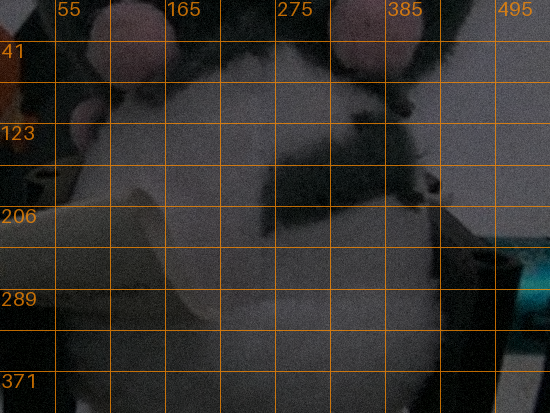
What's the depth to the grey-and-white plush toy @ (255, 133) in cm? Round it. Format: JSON {"answer_cm": 7}
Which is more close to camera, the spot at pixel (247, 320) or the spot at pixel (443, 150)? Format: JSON {"answer": "spot at pixel (247, 320)"}
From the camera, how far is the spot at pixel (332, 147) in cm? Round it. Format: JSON {"answer_cm": 8}
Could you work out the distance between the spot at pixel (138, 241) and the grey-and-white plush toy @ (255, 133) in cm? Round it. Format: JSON {"answer_cm": 2}
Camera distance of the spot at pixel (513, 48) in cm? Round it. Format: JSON {"answer_cm": 34}
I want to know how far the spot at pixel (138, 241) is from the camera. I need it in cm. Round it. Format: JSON {"answer_cm": 6}
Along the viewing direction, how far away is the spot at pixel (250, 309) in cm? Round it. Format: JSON {"answer_cm": 7}
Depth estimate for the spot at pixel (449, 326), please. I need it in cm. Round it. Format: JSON {"answer_cm": 9}
